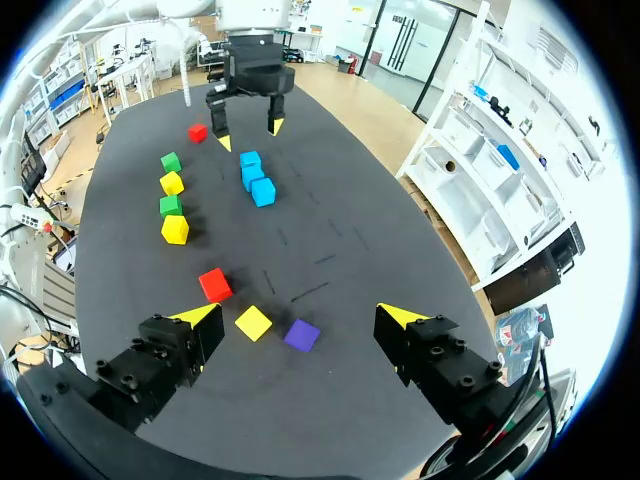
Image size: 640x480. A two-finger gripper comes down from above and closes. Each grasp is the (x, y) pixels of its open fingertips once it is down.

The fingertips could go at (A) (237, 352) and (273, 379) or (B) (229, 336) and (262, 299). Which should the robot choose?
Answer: B

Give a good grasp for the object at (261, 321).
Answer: [[239, 310], [271, 340]]

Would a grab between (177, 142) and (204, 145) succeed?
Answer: No

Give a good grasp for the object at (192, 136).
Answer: [[186, 134], [211, 138]]

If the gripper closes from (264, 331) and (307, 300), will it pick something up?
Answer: No

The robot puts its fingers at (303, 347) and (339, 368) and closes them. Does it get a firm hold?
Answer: No

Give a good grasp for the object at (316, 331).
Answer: [[280, 325], [317, 347]]

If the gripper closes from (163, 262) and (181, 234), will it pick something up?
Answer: No

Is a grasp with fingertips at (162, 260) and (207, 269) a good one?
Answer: No

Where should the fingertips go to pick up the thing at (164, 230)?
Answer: [[162, 254], [193, 214]]

